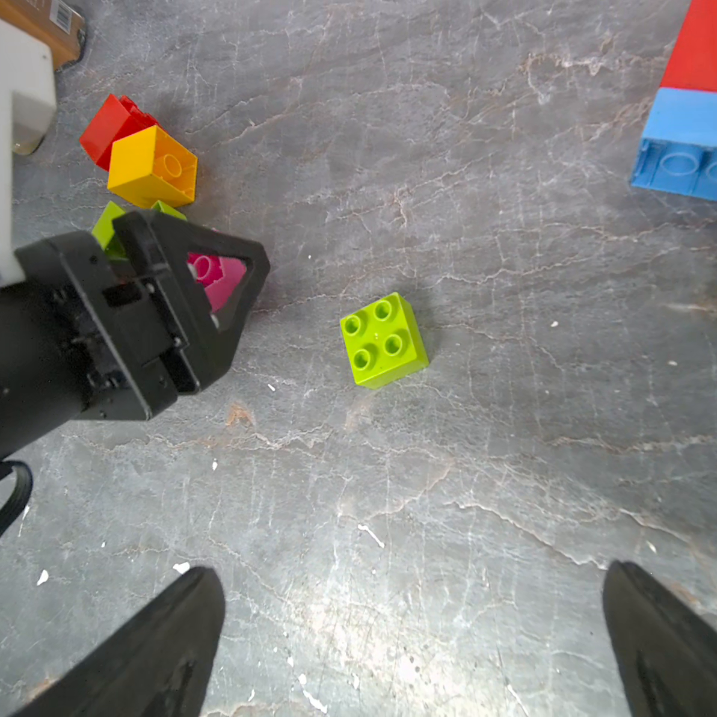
Tell me the distance from the viewpoint to the yellow square brick near (153,164). (in m) No need to be exact.
0.25 m
Moving forward 0.14 m along where it's aimed, does the hand stay short of the square lime brick near (382,334)? Yes or no?
no
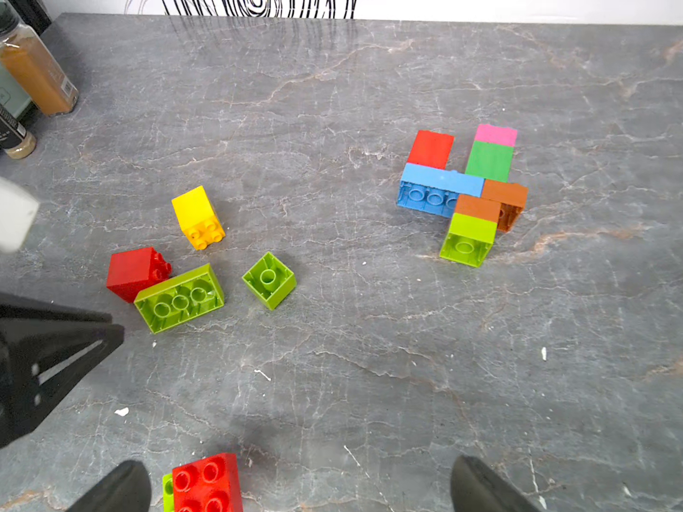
Tell me the distance from the viewpoint to the square lime brick near (268,279). (in m) No need to be exact.
0.28 m
Moving forward 0.4 m along where it's aimed, does the hand stay short of the lime oblong brick near (188,295)? Yes or no?
no
